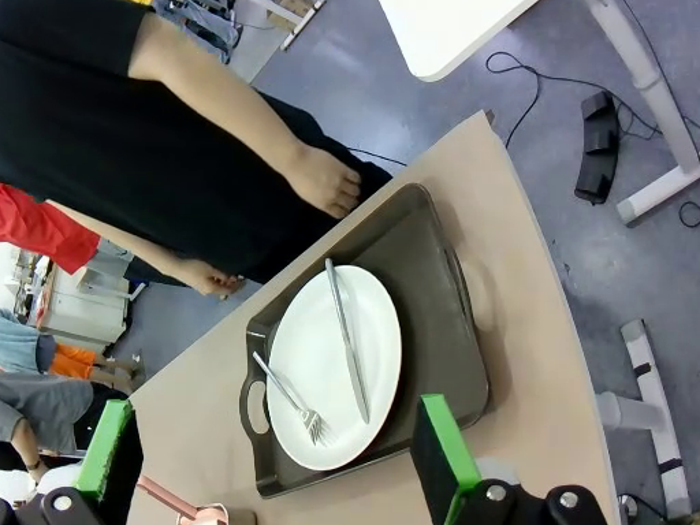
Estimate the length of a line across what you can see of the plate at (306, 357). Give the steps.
True size ≈ 25.4 cm
Opposite edges: (324, 469), (344, 265)
Apparent size = √((344 − 324)² + (469 − 265)²) = 205 px
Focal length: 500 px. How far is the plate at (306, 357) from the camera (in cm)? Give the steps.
Distance = focal length × true size / apparent size = 500 × 25.4 / 205 = 62.0 cm
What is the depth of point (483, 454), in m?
0.42
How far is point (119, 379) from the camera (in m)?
3.98
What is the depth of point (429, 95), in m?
1.82
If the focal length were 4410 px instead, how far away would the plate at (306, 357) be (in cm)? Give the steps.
Distance = focal length × true size / apparent size = 4410 × 25.4 / 205 = 546.4 cm
